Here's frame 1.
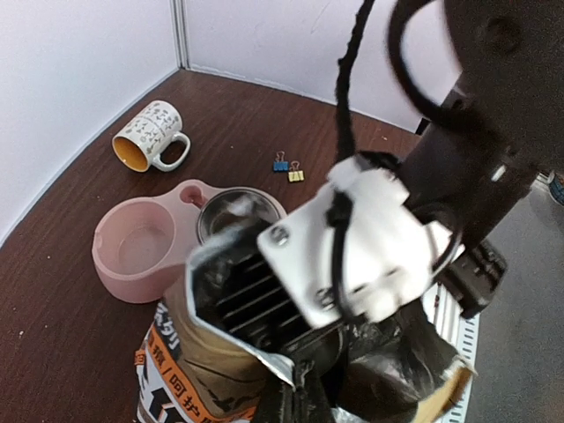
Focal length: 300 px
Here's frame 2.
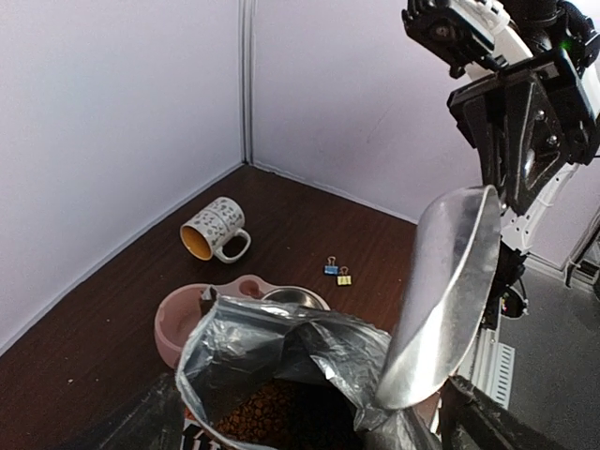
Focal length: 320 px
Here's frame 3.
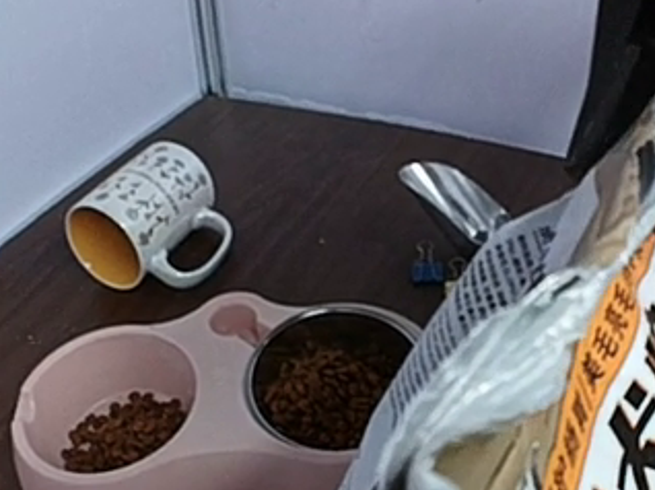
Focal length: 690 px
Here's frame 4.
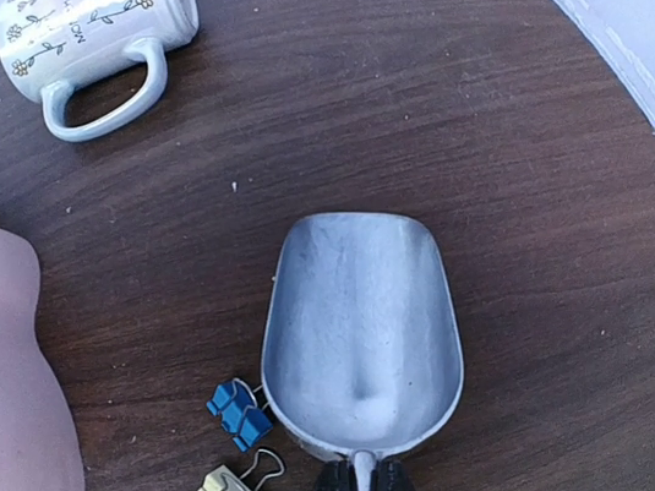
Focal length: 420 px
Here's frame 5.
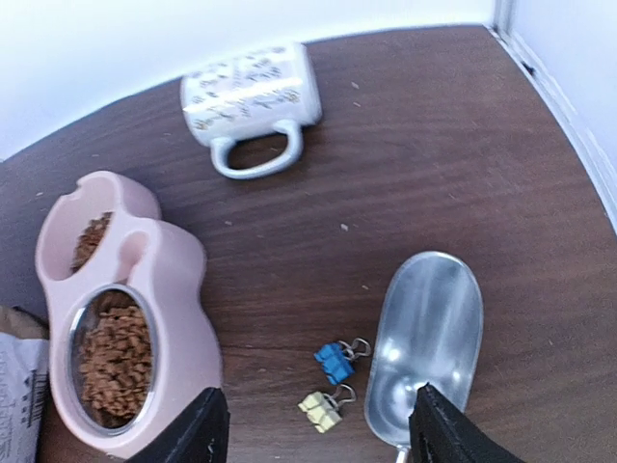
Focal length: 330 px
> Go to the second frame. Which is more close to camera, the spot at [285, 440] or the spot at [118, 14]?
I'd say the spot at [285, 440].
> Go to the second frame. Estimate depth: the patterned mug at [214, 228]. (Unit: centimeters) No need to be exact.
That's 60 cm.
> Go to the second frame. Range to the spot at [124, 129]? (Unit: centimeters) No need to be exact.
Estimated at 57 cm.
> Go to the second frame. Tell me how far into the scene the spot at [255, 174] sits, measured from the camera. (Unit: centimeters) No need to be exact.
About 91 cm.
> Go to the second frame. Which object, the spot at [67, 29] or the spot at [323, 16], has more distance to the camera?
The spot at [323, 16], it's more distant.
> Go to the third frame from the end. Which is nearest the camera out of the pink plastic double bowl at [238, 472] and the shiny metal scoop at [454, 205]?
It's the pink plastic double bowl.
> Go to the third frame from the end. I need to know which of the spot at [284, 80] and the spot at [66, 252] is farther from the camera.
The spot at [284, 80] is farther.
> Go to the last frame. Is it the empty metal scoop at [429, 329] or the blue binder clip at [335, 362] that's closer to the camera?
The empty metal scoop is the nearer one.
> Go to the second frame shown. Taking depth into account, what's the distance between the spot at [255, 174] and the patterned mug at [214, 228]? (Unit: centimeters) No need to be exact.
Looks like 35 cm.
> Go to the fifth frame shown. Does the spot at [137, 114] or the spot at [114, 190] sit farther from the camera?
Farther: the spot at [137, 114]
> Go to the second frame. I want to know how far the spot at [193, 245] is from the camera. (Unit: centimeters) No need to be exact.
Roughly 63 cm from the viewpoint.
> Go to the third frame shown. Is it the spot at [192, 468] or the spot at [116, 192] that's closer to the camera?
The spot at [192, 468], it seems.
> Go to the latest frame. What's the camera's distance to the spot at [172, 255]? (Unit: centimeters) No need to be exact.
24 cm or so.
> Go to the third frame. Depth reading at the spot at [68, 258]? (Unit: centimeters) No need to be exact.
Roughly 65 cm from the viewpoint.
